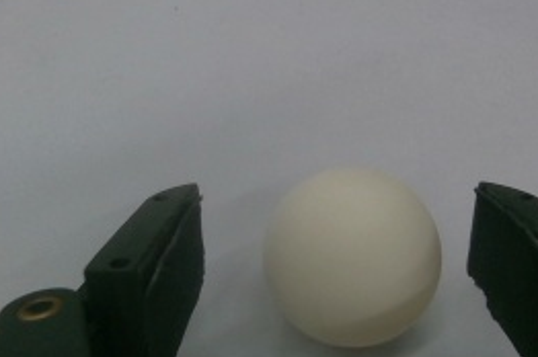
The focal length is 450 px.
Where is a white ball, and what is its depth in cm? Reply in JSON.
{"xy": [352, 253], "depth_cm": 8.7}
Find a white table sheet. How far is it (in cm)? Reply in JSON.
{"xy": [372, 64], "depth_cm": 17.3}
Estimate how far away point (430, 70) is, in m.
0.17
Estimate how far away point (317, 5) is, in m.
0.19
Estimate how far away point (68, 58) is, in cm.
15.8
